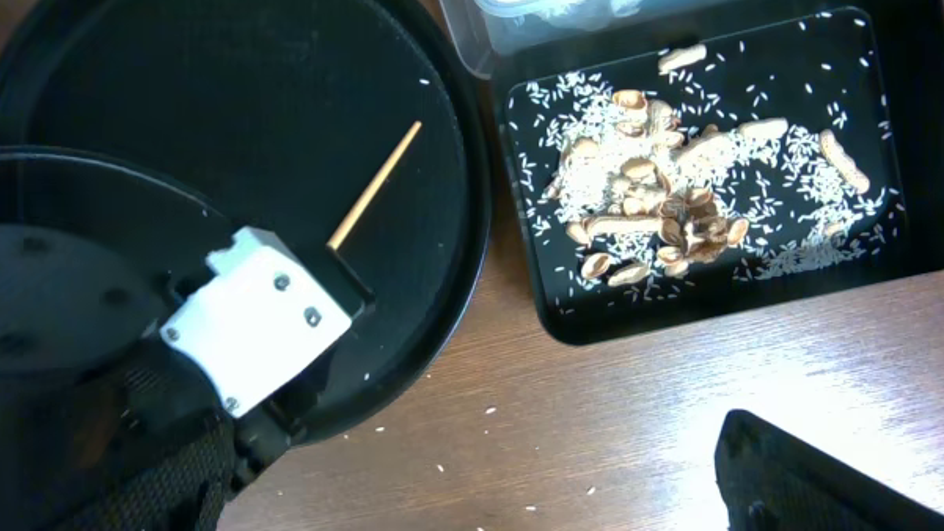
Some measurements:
To center the black tray near (889, 30) on the tool axis, the gripper moves 0.271 m right and 0.063 m up.
Ignoring sideways offset, the black tray near (889, 30) is ahead of the fingertips along the approach axis by 0.288 m.
